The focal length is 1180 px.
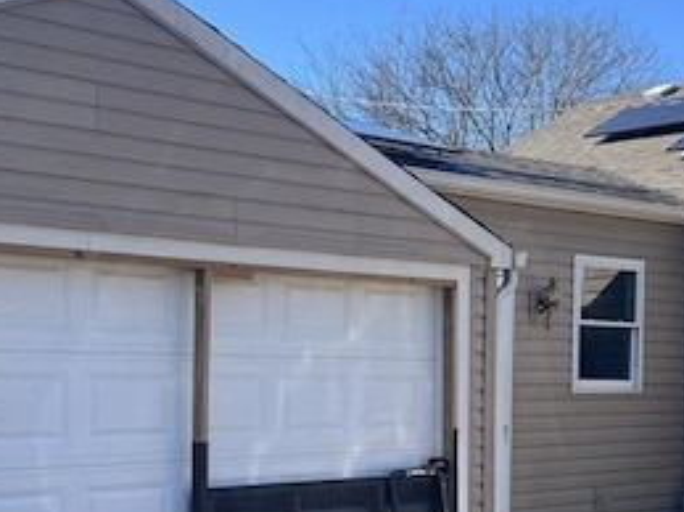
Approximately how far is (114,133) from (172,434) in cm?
161

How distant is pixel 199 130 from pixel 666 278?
18.7 feet

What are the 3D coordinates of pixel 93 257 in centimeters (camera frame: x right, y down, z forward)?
(-124, 1, 588)

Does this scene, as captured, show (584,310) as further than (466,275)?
Yes

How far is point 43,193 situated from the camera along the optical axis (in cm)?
568

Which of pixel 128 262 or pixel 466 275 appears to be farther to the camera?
pixel 466 275

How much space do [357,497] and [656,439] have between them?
443 centimetres

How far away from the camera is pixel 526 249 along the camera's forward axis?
9.56m

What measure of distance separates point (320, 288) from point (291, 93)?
1.16 m

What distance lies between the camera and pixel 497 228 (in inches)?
370

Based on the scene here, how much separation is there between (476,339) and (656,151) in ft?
18.1

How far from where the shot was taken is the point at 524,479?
9.37 metres

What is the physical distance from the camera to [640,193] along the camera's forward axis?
34.1ft

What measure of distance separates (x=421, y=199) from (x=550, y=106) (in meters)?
20.7

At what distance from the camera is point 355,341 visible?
719 cm

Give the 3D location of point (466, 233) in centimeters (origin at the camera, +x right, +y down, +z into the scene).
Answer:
(79, -14, 761)

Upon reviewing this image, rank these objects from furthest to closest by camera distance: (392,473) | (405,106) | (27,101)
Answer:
(405,106) > (392,473) > (27,101)

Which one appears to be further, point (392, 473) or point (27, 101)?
point (392, 473)

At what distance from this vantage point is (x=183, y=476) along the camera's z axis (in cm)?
628

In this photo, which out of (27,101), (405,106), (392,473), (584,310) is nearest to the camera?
(27,101)

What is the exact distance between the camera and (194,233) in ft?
20.4

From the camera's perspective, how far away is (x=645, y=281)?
1041 cm

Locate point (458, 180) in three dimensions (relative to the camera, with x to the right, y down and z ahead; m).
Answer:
(0.87, -0.56, 8.93)
